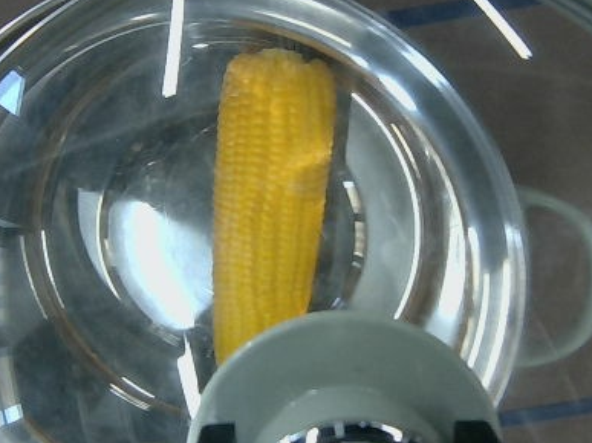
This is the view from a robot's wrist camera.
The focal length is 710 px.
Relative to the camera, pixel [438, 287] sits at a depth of 28.6 centimetres.
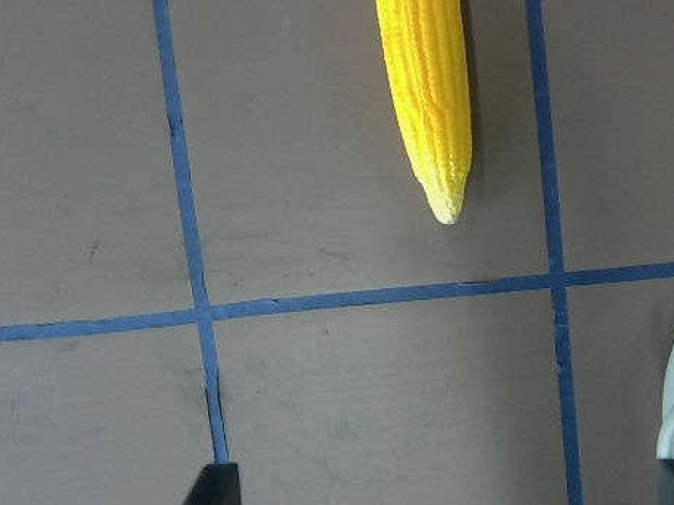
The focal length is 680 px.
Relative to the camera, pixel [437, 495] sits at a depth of 46.9 centimetres.
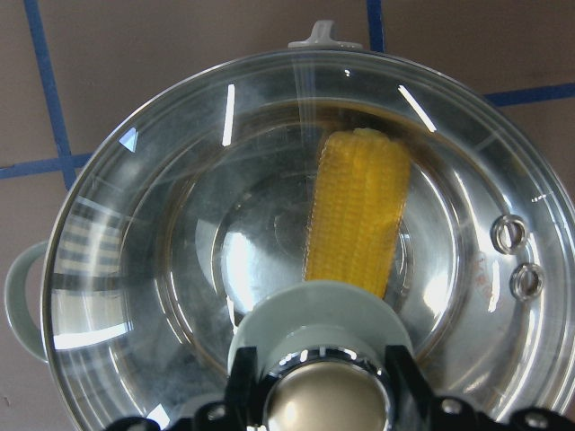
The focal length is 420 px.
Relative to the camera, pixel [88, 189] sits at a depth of 17.9 centimetres.
